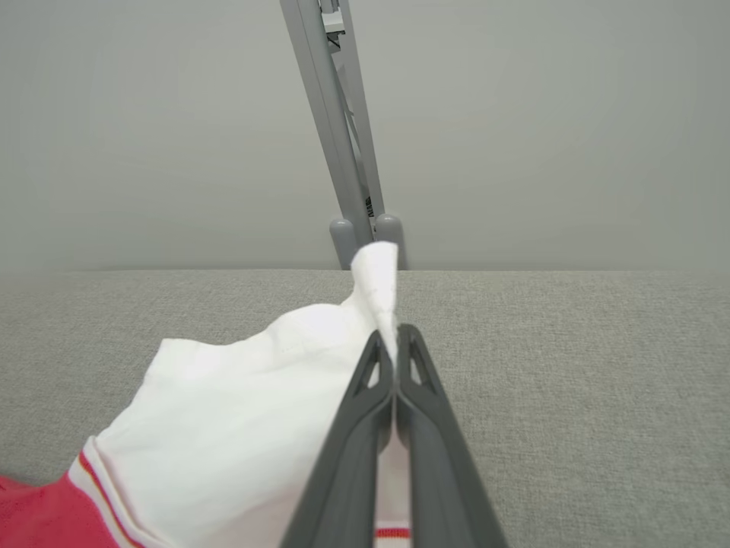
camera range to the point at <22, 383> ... 27.7 centimetres
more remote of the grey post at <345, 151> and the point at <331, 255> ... the point at <331, 255>
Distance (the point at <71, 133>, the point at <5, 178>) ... 19.9 centimetres
